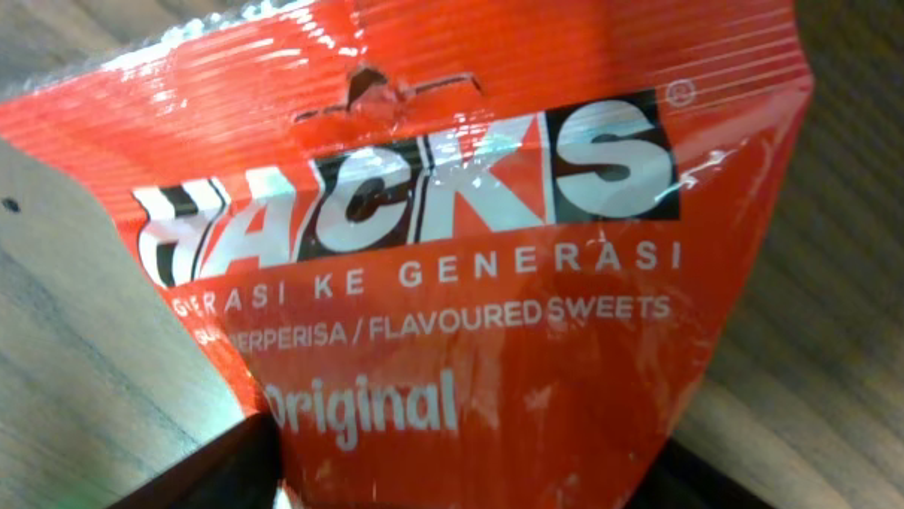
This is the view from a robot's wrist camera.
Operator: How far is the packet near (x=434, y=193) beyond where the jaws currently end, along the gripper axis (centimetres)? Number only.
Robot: 0.5
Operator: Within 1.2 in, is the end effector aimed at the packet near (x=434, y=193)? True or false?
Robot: false
